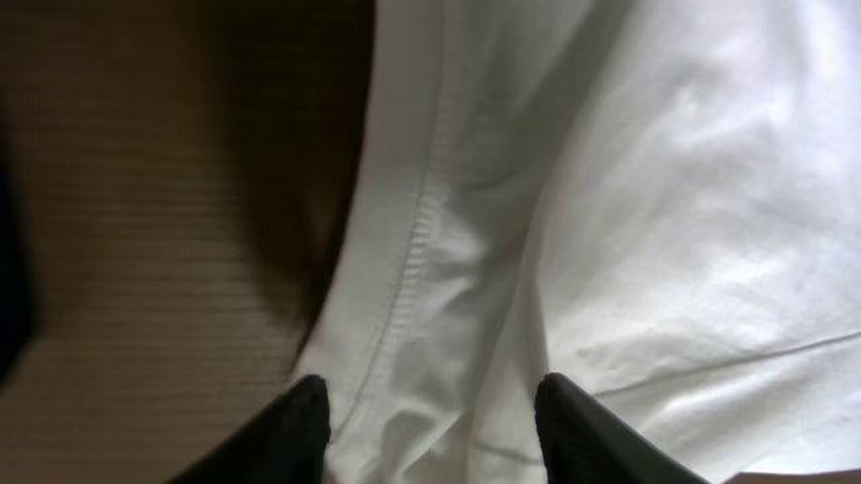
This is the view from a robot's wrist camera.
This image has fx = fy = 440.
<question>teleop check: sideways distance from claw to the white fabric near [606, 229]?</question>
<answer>4.9 centimeters to the right, roughly.</answer>
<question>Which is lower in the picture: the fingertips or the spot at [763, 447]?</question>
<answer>The spot at [763, 447] is lower in the picture.</answer>
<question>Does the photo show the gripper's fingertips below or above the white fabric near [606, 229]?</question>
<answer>The gripper's fingertips appear below the white fabric near [606, 229] in the photo.</answer>
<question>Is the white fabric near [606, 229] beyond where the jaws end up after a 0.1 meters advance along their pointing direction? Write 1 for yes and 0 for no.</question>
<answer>0</answer>
